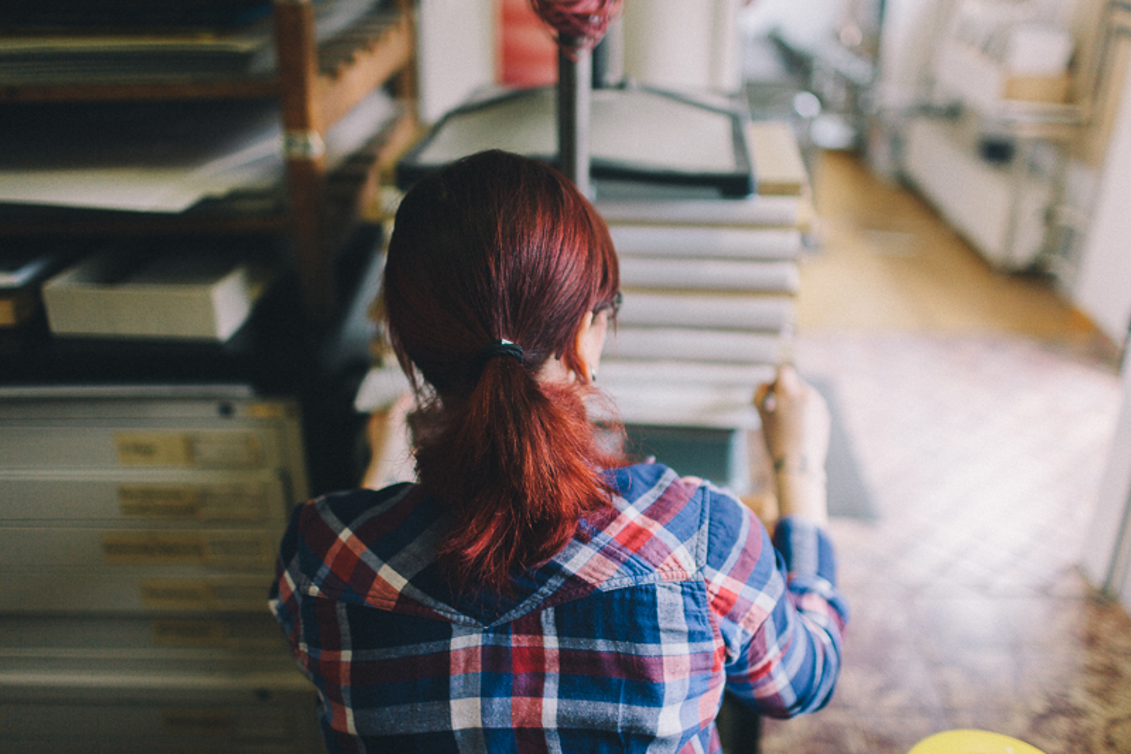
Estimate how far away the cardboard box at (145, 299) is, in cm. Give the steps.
Endpoints: (42, 288), (259, 296)
Actual span ≈ 27.2 cm
Span in the image = √((259 − 42)² + (296 − 288)²) = 217 px
Focal length ≈ 820 px
Distance from the camera = focal length × actual span ÷ span in the image = 820 × 27.2 ÷ 217 = 102.8 cm
